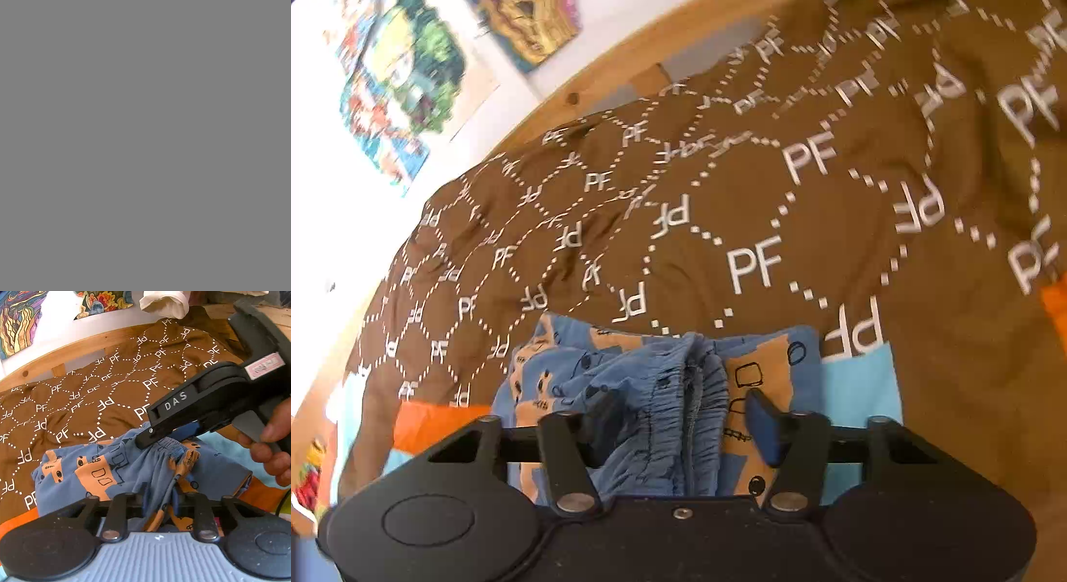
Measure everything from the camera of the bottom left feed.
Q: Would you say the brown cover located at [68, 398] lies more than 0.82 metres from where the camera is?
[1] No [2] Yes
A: 1
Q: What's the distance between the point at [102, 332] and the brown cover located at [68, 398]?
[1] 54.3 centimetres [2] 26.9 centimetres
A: 2
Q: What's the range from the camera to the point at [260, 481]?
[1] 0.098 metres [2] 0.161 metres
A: 2
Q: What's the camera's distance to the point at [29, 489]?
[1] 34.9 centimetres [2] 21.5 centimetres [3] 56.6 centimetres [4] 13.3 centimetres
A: 2
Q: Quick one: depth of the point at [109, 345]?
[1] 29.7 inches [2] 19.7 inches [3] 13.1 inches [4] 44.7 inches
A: 2
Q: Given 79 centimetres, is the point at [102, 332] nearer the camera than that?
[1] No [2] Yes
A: 2
